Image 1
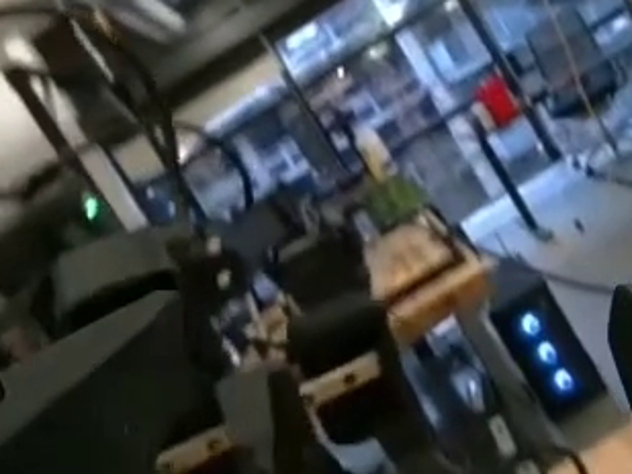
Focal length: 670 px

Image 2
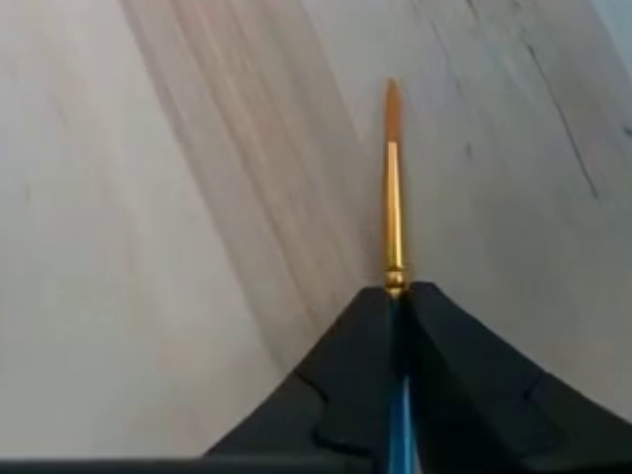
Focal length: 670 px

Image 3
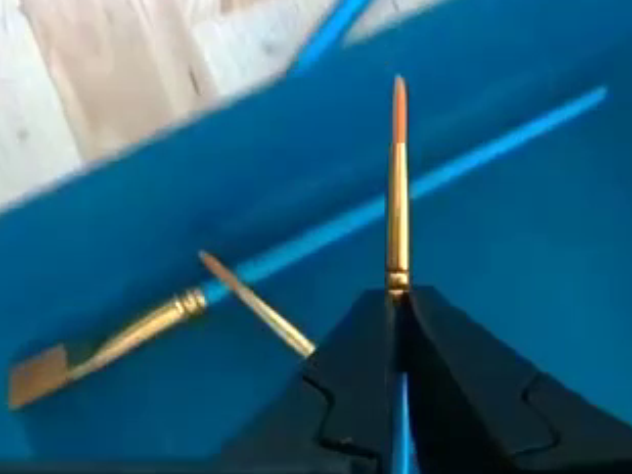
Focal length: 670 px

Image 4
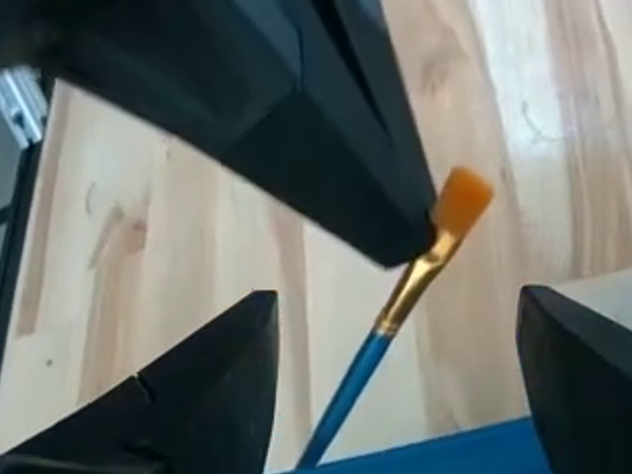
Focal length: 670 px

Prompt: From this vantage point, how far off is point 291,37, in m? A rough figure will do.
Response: 0.1

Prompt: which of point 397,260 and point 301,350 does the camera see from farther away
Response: point 301,350

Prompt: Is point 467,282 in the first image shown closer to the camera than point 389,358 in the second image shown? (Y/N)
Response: N

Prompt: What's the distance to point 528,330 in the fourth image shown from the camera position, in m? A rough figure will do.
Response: 0.1

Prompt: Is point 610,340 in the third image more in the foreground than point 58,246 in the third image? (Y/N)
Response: N

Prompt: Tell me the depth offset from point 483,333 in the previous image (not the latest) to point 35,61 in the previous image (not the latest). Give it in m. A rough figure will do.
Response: 0.1

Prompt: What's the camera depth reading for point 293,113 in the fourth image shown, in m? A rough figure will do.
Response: 0.1

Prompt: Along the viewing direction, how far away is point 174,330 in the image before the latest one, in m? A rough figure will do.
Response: 0.2

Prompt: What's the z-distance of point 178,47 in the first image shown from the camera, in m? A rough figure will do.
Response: 4.7

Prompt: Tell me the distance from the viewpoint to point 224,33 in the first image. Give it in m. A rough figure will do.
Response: 4.7

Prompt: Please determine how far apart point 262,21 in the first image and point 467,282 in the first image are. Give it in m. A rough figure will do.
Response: 3.5

